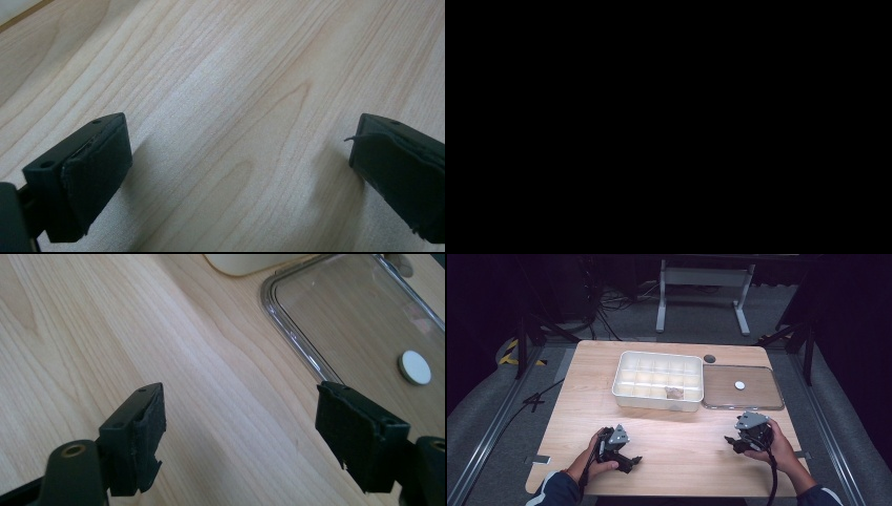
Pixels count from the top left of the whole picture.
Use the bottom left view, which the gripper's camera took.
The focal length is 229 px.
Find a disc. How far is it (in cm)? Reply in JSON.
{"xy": [415, 365], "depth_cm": 22.4}
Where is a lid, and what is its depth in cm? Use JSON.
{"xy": [358, 317], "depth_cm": 23.3}
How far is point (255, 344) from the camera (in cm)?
18.4
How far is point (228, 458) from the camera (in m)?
0.146
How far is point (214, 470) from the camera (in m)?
0.141
